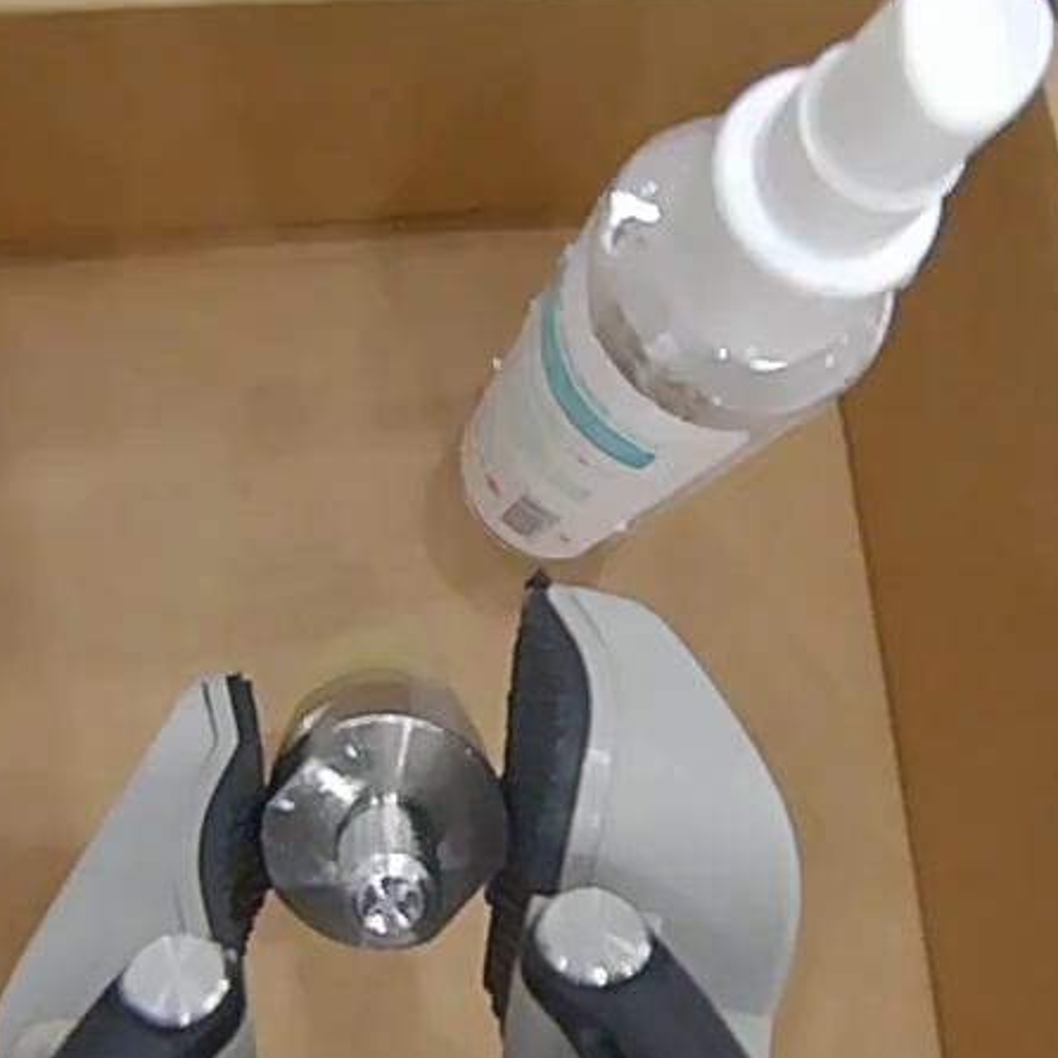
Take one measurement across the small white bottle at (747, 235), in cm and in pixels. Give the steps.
Real span ≈ 3.7 cm
Endpoints: (676, 126), (846, 386)
Span in pixels = √((846 - 676)² + (386 - 126)²) = 311 px
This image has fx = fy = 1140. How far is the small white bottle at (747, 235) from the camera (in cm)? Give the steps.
Distance from the camera = focal length · real span / span in pixels = 1140 · 3.7 / 311 = 13.6 cm
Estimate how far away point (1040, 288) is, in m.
0.19
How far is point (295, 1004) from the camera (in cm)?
21.9
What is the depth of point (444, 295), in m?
0.24
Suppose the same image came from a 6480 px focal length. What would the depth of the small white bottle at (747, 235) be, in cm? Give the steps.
Distance from the camera = focal length · real span / span in pixels = 6480 · 3.7 / 311 = 77.1 cm
